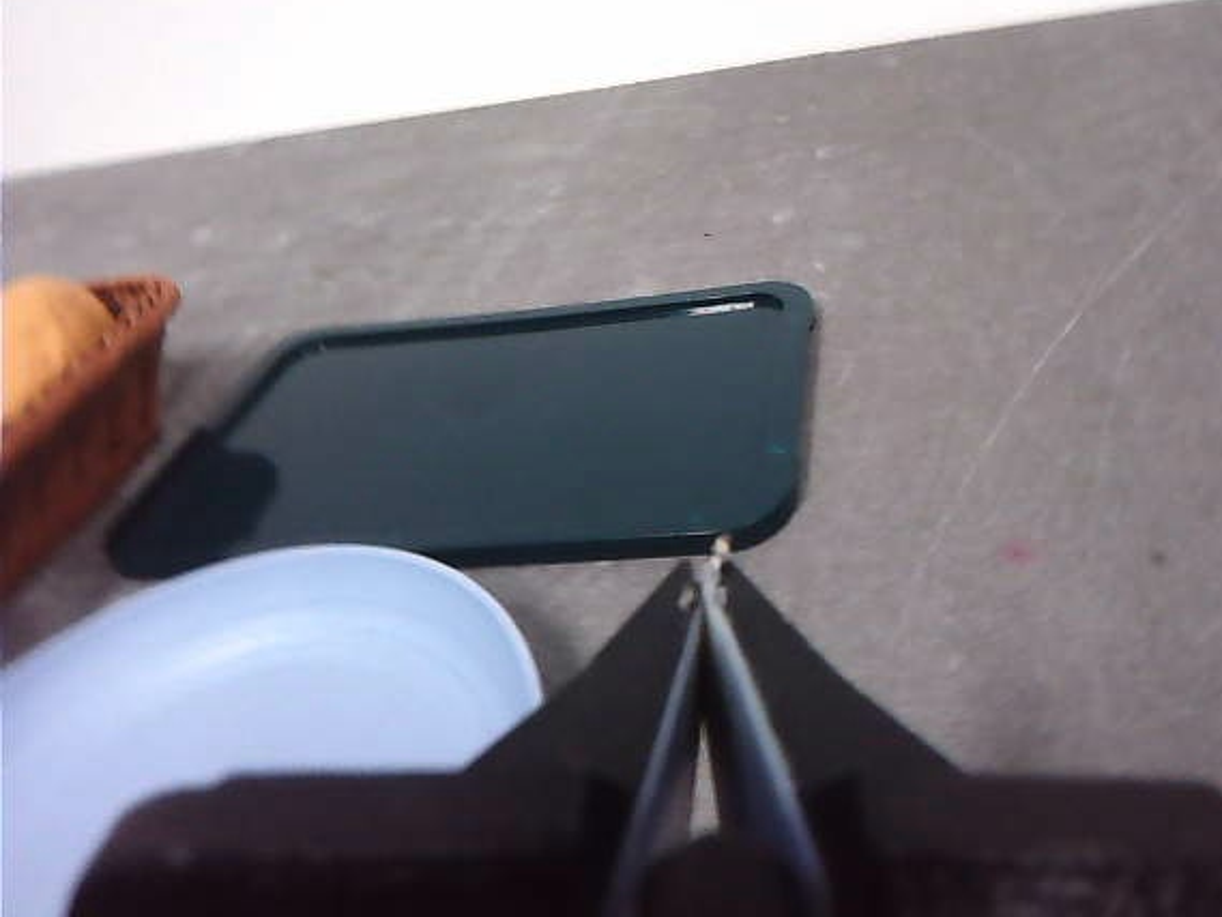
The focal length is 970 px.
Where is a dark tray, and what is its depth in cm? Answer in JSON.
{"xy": [516, 428], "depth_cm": 37.8}
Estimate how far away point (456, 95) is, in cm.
78.5
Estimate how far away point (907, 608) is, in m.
0.275
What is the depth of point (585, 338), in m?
0.426
